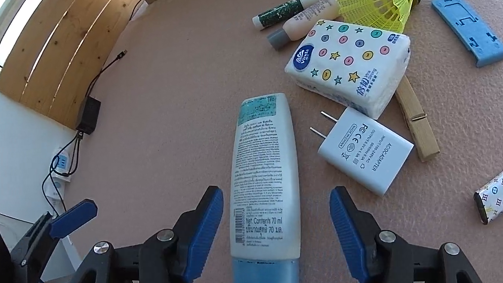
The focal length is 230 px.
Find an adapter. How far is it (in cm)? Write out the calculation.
Position in the image: (364, 156)
Opposite edges: (341, 171), (372, 119)
Size in the image = sqrt((372 - 341)^2 + (171 - 119)^2) = 61 px
Real size ≈ 3.4 cm
Distance = focal length * real size / size in the image = 230 * 3.4 / 61 = 12.8 cm
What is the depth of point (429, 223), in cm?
10.8
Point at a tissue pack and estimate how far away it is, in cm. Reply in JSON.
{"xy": [349, 62], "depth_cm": 12.8}
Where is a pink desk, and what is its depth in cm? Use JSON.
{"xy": [185, 81], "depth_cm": 25.1}
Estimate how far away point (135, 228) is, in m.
0.211
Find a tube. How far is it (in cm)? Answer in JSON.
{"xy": [265, 193], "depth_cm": 13.2}
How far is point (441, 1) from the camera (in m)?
0.142
